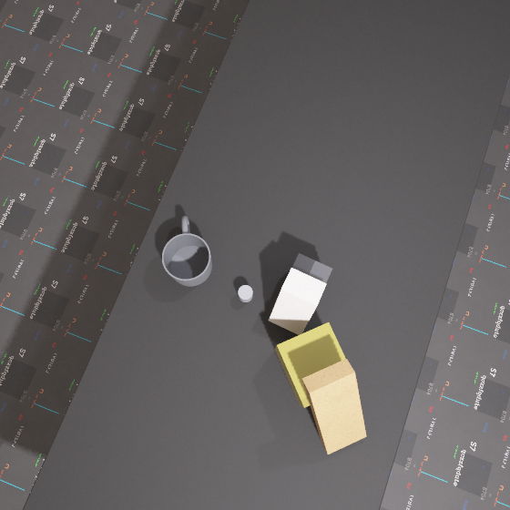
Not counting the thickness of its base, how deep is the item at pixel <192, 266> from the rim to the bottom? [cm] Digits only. 6.0
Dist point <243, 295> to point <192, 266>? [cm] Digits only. 10.5
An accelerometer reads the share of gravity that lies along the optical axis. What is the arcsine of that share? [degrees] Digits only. 76
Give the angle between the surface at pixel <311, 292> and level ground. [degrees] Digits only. 23
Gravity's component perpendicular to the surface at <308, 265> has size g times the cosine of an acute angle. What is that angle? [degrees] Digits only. 0
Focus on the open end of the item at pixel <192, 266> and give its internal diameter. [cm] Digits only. 7.1
